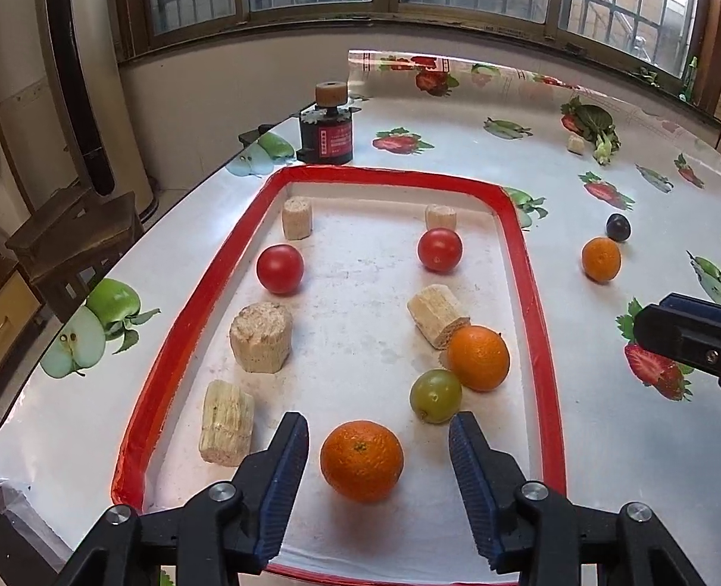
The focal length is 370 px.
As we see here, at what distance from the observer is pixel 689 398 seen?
0.18 meters

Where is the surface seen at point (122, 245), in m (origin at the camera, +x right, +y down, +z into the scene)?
(-0.645, -0.144, 0.844)

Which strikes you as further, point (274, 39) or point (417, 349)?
point (274, 39)

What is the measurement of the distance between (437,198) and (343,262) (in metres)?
0.11

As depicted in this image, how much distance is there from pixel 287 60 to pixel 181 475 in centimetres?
154.6

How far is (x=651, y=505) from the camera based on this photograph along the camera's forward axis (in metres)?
0.13

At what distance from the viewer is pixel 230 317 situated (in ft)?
0.76

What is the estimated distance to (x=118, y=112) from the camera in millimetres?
1351

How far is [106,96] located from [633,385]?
2016mm

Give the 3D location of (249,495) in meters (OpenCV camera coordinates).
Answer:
(-0.027, 0.047, 0.074)

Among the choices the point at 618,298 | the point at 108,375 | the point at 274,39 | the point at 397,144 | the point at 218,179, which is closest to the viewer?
the point at 108,375

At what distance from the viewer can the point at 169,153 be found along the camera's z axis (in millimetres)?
1735

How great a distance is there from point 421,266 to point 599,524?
21.7 centimetres

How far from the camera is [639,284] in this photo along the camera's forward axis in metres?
0.26

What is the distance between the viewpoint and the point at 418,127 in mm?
476

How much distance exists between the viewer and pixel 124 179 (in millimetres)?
1540

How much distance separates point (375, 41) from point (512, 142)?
101.2 cm

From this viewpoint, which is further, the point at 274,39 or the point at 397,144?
the point at 274,39

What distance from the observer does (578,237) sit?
0.30 meters

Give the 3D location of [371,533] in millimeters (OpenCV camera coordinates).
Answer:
(4, 108, 139)

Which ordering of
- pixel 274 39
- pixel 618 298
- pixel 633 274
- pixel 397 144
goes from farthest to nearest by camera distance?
pixel 274 39 → pixel 397 144 → pixel 633 274 → pixel 618 298

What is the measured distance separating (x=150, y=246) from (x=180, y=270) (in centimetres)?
3.8

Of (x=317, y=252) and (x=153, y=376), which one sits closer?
(x=153, y=376)
